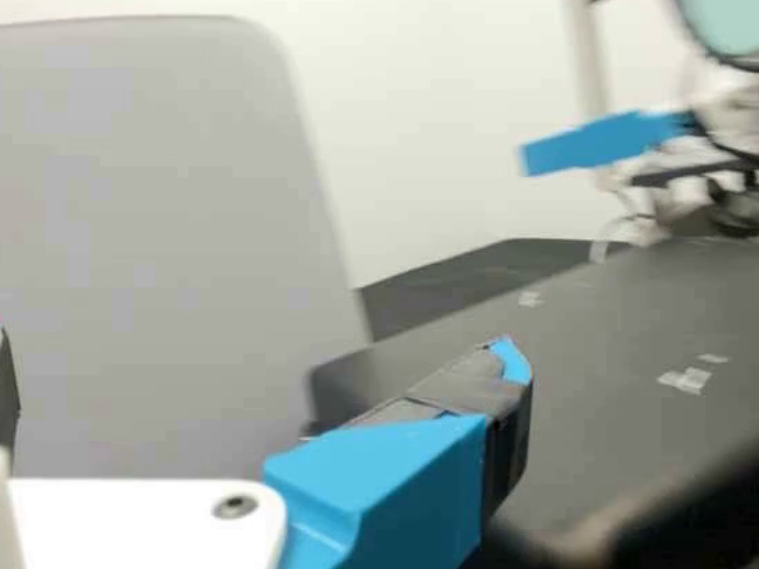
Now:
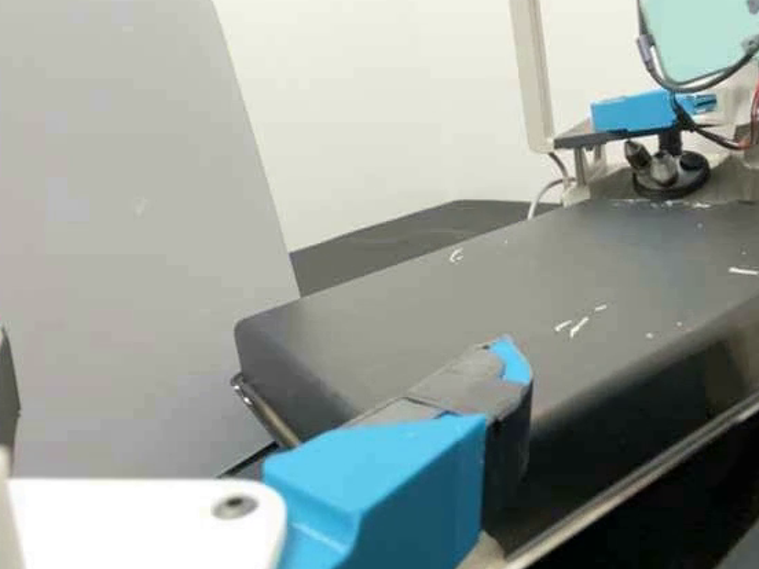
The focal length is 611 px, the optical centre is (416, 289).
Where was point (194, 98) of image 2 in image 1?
[269, 145]
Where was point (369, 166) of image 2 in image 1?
[423, 207]
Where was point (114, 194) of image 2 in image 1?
[191, 241]
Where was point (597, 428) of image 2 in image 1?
[730, 499]
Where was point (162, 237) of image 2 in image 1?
[236, 283]
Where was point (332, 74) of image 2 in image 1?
[387, 119]
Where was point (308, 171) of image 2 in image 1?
[364, 213]
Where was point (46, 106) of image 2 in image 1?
[129, 157]
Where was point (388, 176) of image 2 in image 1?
[442, 216]
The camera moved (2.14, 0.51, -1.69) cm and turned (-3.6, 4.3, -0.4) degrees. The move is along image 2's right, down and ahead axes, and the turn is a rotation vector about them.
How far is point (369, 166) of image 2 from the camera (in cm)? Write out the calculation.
Match in image 1: (423, 207)
Lens distortion: small
With the camera's turn undone = (423, 207) rotated by (3.6, -4.3, 0.4) degrees = (378, 167)
Shift in x = 378 - 369 = 9 px, too small to triangulate
Depth ≈ 142.0 cm
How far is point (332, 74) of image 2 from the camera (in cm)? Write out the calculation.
Match in image 1: (387, 119)
Lens distortion: small
With the camera's turn undone = (387, 119) rotated by (3.6, -4.3, 0.4) degrees = (341, 75)
Shift in x = 341 - 332 = 9 px, too small to triangulate
Depth ≈ 132.3 cm
